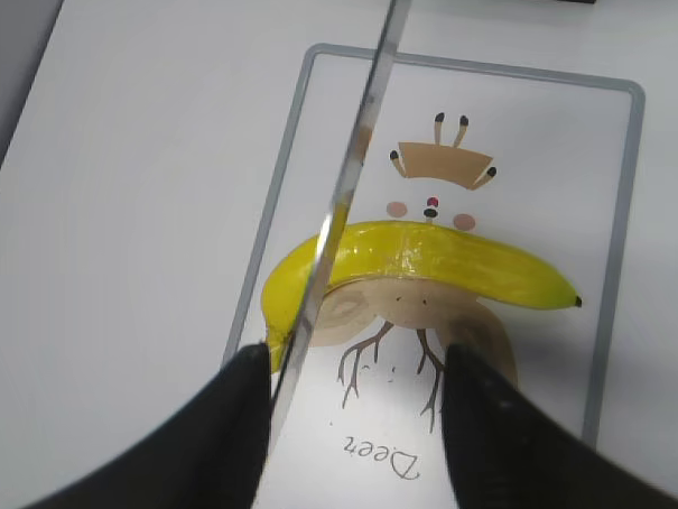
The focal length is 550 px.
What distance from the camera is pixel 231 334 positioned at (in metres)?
0.356

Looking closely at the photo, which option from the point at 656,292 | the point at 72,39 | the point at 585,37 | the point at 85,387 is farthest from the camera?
the point at 72,39

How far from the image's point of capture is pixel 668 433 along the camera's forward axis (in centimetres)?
30.3

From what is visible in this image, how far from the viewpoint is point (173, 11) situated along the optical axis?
40.3cm

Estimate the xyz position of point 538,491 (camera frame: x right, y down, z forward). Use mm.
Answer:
(28, 33, 79)

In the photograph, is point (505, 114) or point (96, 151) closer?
point (505, 114)

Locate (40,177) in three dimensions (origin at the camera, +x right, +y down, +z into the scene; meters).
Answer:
(-0.218, -0.056, 0.407)

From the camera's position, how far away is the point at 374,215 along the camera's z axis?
0.350 m

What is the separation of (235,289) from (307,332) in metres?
0.058

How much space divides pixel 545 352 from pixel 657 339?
2.40 inches

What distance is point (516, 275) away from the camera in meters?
0.299

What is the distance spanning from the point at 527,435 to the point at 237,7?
38.4 cm

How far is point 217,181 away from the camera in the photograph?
377 mm

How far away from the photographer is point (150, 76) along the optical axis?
0.400 metres

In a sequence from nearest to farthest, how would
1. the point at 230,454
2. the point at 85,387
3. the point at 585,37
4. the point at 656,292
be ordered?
the point at 230,454 < the point at 656,292 < the point at 585,37 < the point at 85,387

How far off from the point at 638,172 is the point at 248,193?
24.3cm

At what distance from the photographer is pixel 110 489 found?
0.068m

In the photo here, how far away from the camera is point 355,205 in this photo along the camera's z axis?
0.353 m

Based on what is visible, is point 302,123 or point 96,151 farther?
point 96,151

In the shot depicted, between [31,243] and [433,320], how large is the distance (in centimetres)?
28.9

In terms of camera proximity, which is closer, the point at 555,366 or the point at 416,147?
the point at 555,366

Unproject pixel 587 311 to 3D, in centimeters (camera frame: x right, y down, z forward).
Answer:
(14.3, 3.2, 31.7)

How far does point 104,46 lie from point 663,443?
0.449 meters
